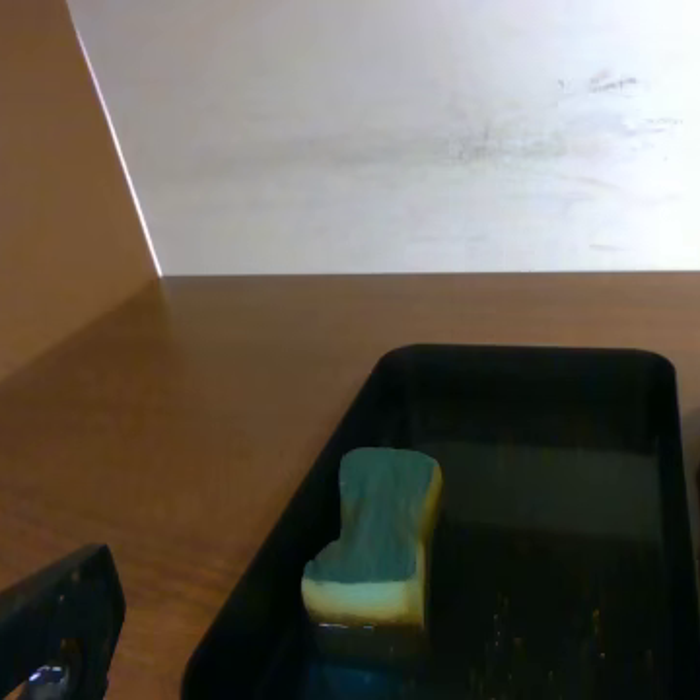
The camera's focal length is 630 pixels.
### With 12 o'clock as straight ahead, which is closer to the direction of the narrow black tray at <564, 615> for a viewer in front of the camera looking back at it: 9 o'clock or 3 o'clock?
9 o'clock

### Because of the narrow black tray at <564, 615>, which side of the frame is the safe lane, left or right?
left

